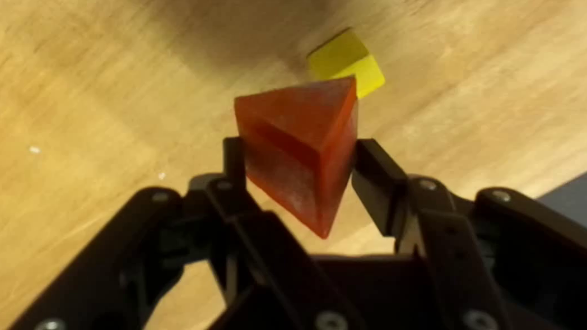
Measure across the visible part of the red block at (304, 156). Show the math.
Real span ≈ 5.6 cm
Opposite edges: (293, 86), (318, 235)
Span in pixels = √((318 - 293)² + (235 - 86)²) = 151 px
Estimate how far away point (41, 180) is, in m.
0.255
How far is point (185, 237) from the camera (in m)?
0.115
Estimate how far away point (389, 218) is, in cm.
13.5
